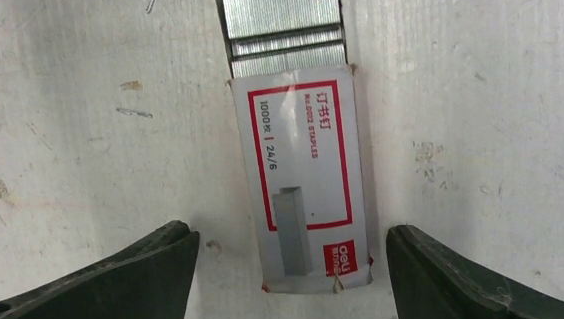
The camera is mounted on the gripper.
Work out how far the spot at [28, 117] is from the camera's viewpoint. A rough figure will do. 16 cm from the camera.
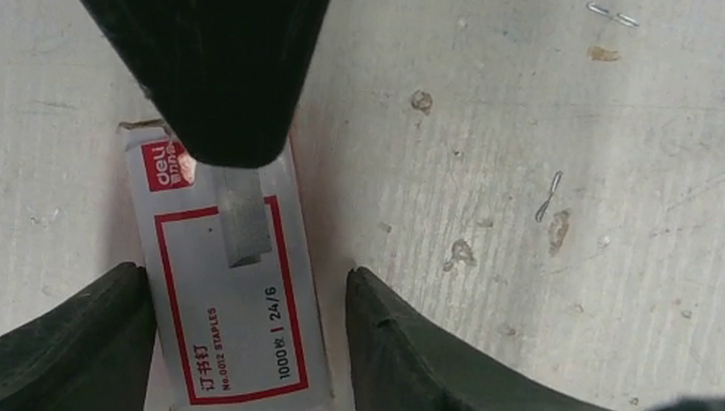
Work out how far the spot at [284, 362] is from the camera's viewpoint. A rough figure will do. 14 cm from the camera.
